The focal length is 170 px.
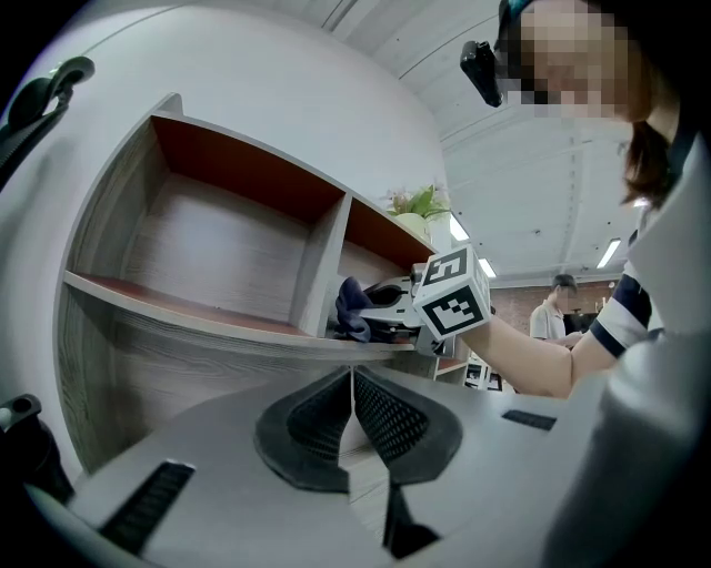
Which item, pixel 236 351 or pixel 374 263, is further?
pixel 374 263

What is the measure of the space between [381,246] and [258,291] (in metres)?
0.280

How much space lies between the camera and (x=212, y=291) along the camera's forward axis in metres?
0.225

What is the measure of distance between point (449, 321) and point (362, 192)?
395 millimetres

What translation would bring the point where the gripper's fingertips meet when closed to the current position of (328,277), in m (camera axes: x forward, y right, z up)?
(0.096, -0.039, 0.061)

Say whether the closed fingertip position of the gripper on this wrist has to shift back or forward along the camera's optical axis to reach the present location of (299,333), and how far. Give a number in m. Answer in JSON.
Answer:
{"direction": "forward", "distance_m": 0.084}

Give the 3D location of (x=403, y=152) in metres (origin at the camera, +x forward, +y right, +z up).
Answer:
(0.581, 0.212, 0.554)

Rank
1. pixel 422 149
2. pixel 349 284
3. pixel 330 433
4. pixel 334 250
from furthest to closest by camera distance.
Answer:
pixel 422 149 → pixel 349 284 → pixel 334 250 → pixel 330 433

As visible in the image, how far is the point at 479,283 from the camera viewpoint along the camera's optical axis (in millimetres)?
144

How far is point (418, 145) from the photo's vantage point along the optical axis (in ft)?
2.227

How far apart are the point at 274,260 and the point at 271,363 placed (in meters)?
0.187

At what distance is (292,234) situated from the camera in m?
0.311

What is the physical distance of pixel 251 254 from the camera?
265 millimetres

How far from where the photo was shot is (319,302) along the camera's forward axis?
20.7cm

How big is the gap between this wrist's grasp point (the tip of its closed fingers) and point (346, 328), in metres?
0.126

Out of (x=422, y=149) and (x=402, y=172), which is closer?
(x=402, y=172)

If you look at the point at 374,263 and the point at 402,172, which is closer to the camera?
the point at 374,263

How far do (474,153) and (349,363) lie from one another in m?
2.211

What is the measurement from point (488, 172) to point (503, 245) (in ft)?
5.977

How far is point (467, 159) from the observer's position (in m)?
1.357

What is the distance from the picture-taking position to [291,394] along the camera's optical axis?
0.223 ft

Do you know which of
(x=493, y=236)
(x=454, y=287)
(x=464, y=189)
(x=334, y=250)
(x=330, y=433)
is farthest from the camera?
(x=493, y=236)

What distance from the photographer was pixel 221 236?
23.6cm

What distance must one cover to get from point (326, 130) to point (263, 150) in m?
0.341

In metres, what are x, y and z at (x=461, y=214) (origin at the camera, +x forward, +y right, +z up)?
(2.214, 1.668, 1.077)

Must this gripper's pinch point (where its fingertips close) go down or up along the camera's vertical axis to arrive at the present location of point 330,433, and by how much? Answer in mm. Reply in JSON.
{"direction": "down", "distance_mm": 33}

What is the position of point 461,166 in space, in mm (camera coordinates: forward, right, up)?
(1474, 1226, 1334)
